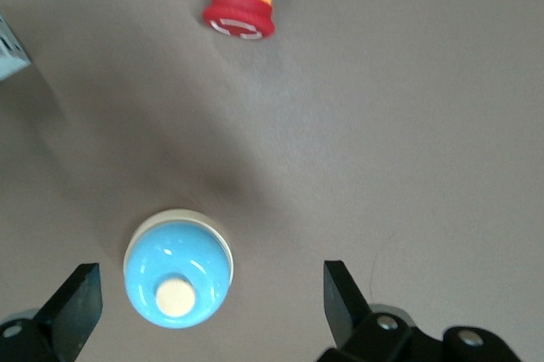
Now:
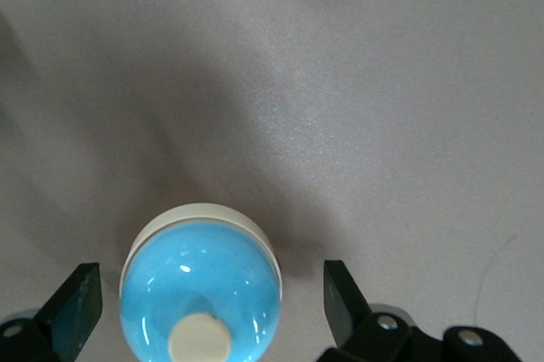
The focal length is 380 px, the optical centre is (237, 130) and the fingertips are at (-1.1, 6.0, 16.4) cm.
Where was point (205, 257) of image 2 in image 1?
[181, 245]
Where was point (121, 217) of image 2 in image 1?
[125, 219]
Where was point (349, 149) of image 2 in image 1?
[281, 171]
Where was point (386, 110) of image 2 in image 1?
[306, 144]
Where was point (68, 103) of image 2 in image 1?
[91, 143]
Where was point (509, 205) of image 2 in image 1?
[392, 211]
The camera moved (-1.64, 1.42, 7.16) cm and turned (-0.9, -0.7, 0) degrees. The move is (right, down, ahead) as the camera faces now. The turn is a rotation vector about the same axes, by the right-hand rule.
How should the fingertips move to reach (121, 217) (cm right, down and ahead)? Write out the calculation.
Same point in image 1: (125, 219)
Lens distortion: small
With the camera's turn undone = (125, 219) rotated by (0.9, 0.7, 0) degrees = (130, 212)
Shift in x = 130 - 121 = 9 px, too small to triangulate
Depth ≈ 15.1 cm
Right of the camera = (x - centre x) * depth / focal length = (121 - 237) * 15.1 / 380 = -4.6 cm
Down from the camera = (y - centre y) * depth / focal length = (217 - 130) * 15.1 / 380 = 3.5 cm
Offset = (right, down, depth) - fingertips = (-4.6, 3.5, 15.1) - (-1.1, 6.0, 16.4) = (-3.5, -2.5, -1.3) cm
Is that point where the fingertips would close? no
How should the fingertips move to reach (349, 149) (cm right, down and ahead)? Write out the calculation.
Same point in image 1: (281, 171)
Lens distortion: small
With the camera's turn undone = (281, 171) rotated by (0.9, 0.7, 0) degrees = (286, 165)
Shift in x = 286 - 349 = -63 px
Pixels from centre = 286 - 237 = 49 px
Depth = (focal length * move right - pixels from centre * move ahead) / shift = (380 * (-1.64) - 49 * 7.16) / (-63) = (-623.2 - 350.84) / (-63) = -974.04 / (-63) = 15.5 cm
Right of the camera = (x - centre x) * depth / focal length = (349 - 237) * 15.5 / 380 = 4.6 cm
Down from the camera = (y - centre y) * depth / focal length = (149 - 130) * 15.5 / 380 = 0.8 cm
Offset = (right, down, depth) - fingertips = (4.6, 0.8, 15.5) - (-1.1, 6.0, 16.4) = (5.7, -5.2, -0.9) cm
Is that point where the fingertips would close? no
